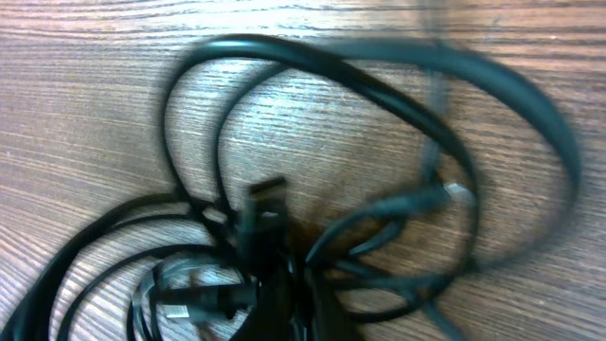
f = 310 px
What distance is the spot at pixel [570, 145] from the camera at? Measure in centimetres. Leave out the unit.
8
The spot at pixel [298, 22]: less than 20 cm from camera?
Yes
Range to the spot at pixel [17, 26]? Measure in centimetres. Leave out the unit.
17
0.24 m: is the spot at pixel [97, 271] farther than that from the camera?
No
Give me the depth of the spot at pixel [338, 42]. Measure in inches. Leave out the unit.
4
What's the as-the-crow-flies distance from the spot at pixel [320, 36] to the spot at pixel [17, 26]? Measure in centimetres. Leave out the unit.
18
